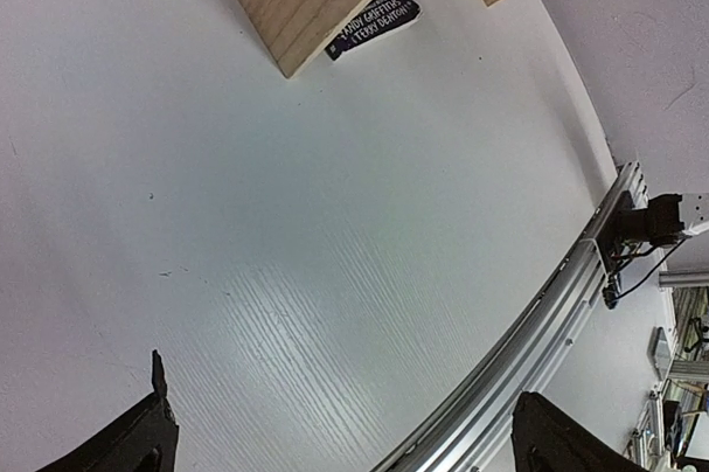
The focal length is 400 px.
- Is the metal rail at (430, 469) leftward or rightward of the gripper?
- Right
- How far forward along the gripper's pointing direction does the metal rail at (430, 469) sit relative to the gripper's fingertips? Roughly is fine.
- About 15 centimeters
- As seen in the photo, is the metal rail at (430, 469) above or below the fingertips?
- Below
